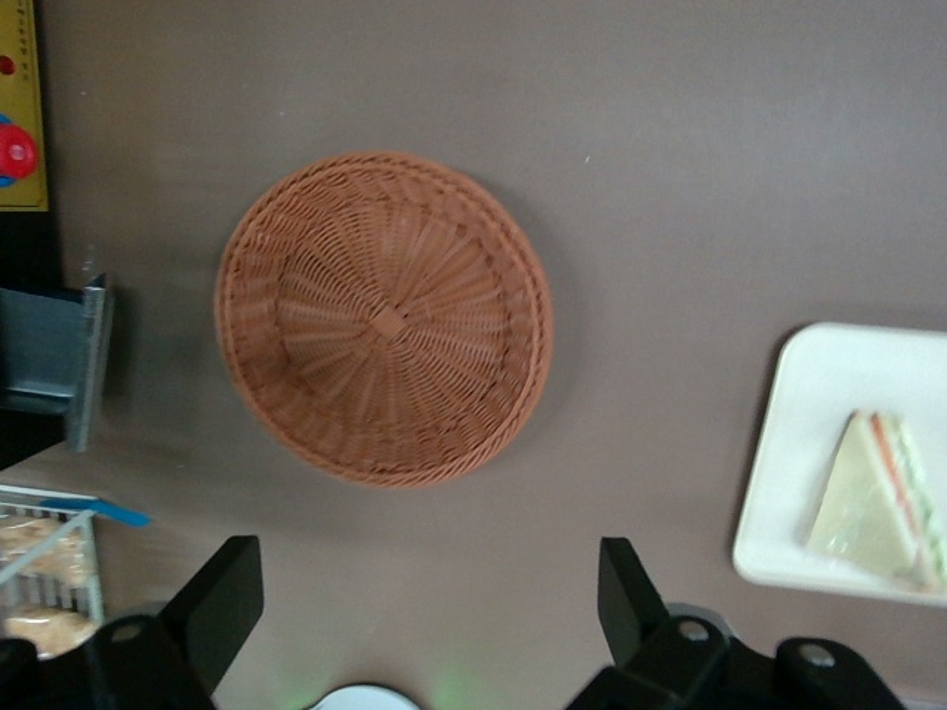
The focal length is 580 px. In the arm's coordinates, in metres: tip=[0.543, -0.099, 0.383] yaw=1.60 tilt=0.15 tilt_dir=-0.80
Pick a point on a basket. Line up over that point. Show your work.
Basket: at (386, 309)
Where the gripper would land: (506, 314)
Gap right in the picture ≈ -0.109 m
Gap up in the picture ≈ 0.003 m
Picture right, in the arm's axes = (cos(yaw), sin(yaw)) = (cos(1.60), sin(1.60)) = (-0.029, 1.000)
Picture up, in the arm's axes = (-sin(yaw), cos(yaw)) = (-1.000, -0.029)
Move = gap right · picture right + gap up · picture up = -0.109 · (-0.029, 1.000) + 0.003 · (-1.000, -0.029) = (0.000, -0.109) m
Target = tip + move = (0.543, -0.099) + (0.000, -0.109) = (0.543, -0.208) m
Distance to move = √(0.000² + (-0.109)²) = 0.109 m
Lined up before moving (within 0.02 m)? 0.109 ≥ 0.02, so no
